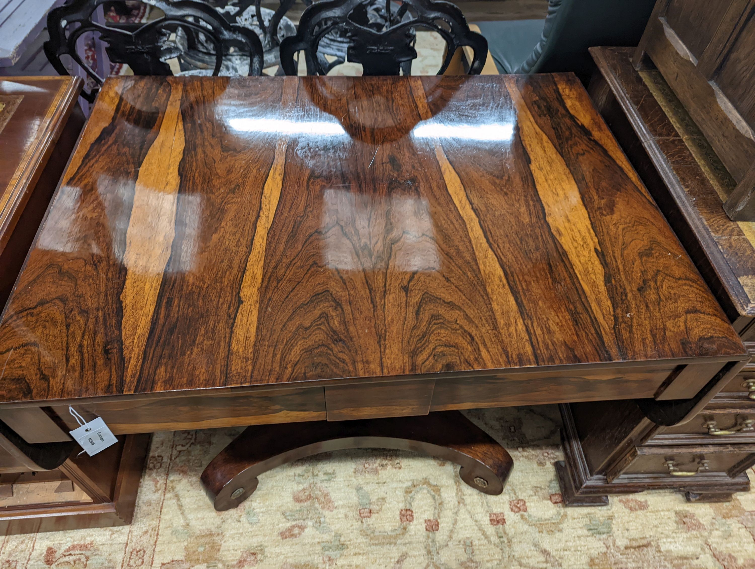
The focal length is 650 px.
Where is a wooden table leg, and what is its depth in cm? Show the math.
Location: (351, 436)
Endpoints: (213, 459), (503, 447)
Size in the image = sqrt((503 - 213)^2 + (459 - 447)^2) = 290 px
Real size: about 50.7 cm
Distance from the camera = focal length * real size / size in the image = 650 * 50.7 / 290 = 113.6 cm
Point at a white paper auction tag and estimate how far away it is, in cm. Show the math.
Location: (93, 436)
Endpoints: (71, 434), (117, 439)
Size in the image = sqrt((117 - 71)^2 + (439 - 434)^2) = 46 px
Real size: about 6.0 cm
Distance from the camera = focal length * real size / size in the image = 650 * 6.0 / 46 = 84.8 cm
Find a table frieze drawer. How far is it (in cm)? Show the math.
Location: (203, 409)
Endpoints: (60, 416), (323, 405)
Size in the image = sqrt((323 - 60)^2 + (416 - 405)^2) = 263 px
Real size: about 33.9 cm
Distance from the camera = focal length * real size / size in the image = 650 * 33.9 / 263 = 83.8 cm
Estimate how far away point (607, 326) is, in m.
0.815
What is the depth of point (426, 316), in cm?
81.5
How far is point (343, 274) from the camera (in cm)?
85.4
